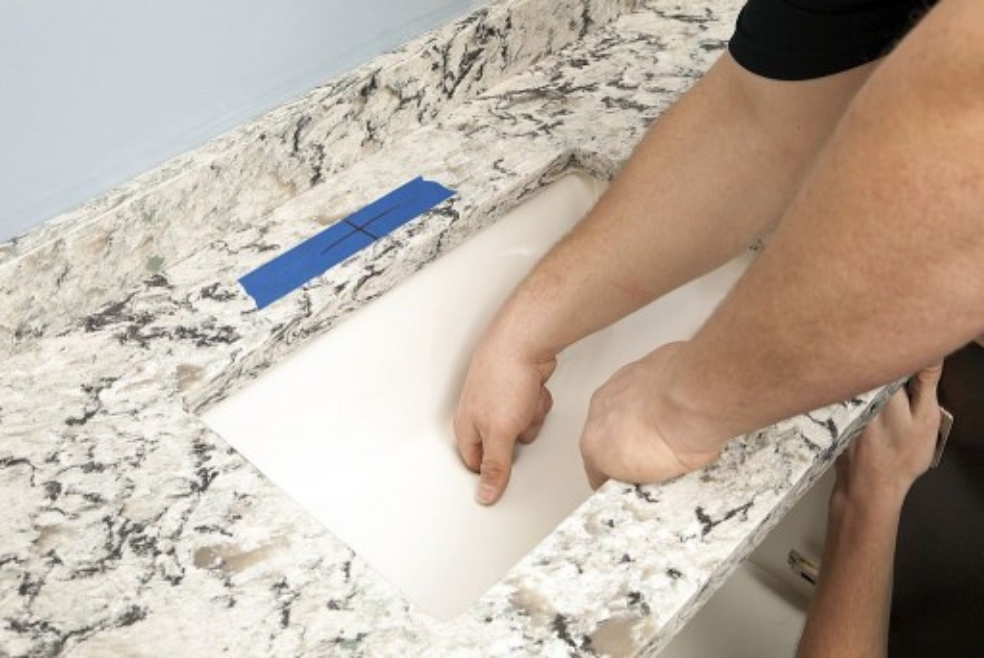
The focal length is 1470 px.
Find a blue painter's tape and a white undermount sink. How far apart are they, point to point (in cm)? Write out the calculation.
Blue painter's tape: at (341, 241), depth ≈ 101.2 cm
White undermount sink: at (406, 412), depth ≈ 106.2 cm
Offset in the image plane ≈ 12.7 cm
Depth offset = 106.2 − 101.2 = 5.0 cm
Total distance = √(offset in the image plane² + depth offset²) = √(12.7² + 5.0²) = 13.6 cm
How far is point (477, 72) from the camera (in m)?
1.129
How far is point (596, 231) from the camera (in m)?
0.998
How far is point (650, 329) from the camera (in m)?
1.117
